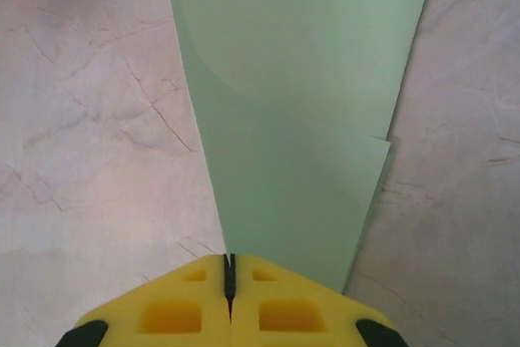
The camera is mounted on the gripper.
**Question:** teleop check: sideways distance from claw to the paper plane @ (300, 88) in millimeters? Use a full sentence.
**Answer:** The left/right gap between the gripper fingers and the paper plane @ (300, 88) measures 20 millimetres to the right.

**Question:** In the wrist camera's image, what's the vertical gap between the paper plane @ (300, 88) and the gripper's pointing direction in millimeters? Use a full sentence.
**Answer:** In the wrist camera image, the vertical offset of the paper plane @ (300, 88) from the gripper's pointing line is 32 millimetres up.

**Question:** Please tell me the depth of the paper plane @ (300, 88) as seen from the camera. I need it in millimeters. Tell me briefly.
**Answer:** The depth at the paper plane @ (300, 88) is 114 millimetres.

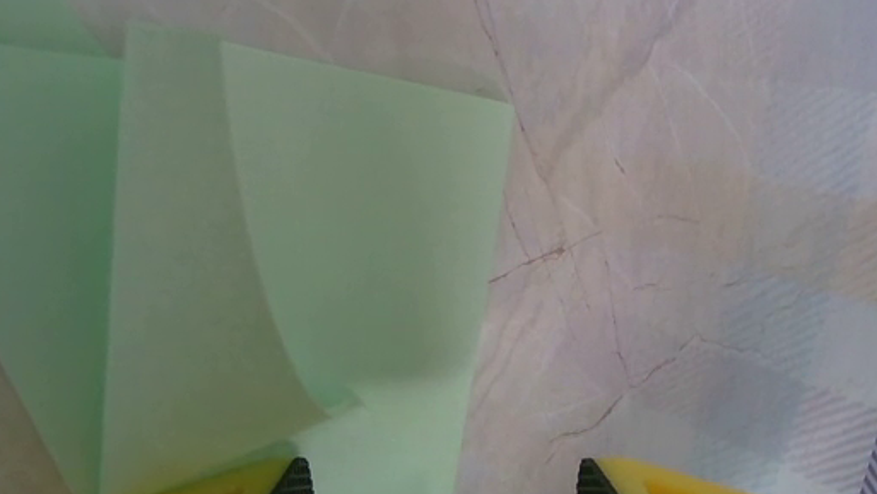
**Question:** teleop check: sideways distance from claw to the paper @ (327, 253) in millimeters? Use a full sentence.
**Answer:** The left/right gap between the gripper fingers and the paper @ (327, 253) measures 15 millimetres to the left.

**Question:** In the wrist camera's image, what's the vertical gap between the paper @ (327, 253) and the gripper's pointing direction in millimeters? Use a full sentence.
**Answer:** In the wrist camera image, the vertical offset of the paper @ (327, 253) from the gripper's pointing line is 31 millimetres up.

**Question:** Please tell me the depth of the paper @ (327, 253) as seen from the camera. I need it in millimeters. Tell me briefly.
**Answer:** The depth at the paper @ (327, 253) is 89 millimetres.

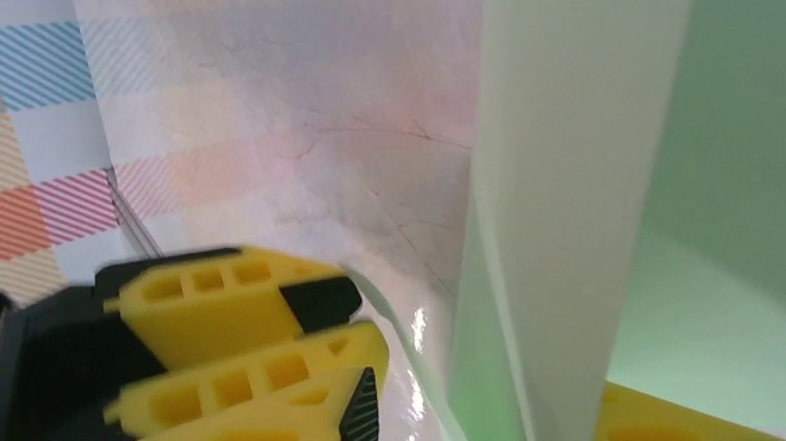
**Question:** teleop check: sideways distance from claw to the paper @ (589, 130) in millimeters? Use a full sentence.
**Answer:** The left/right gap between the gripper fingers and the paper @ (589, 130) measures 29 millimetres to the right.

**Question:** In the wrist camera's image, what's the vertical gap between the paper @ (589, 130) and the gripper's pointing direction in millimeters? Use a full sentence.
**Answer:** In the wrist camera image, the vertical offset of the paper @ (589, 130) from the gripper's pointing line is 33 millimetres up.

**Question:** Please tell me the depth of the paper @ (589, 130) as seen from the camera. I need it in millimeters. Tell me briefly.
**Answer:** The depth at the paper @ (589, 130) is 114 millimetres.

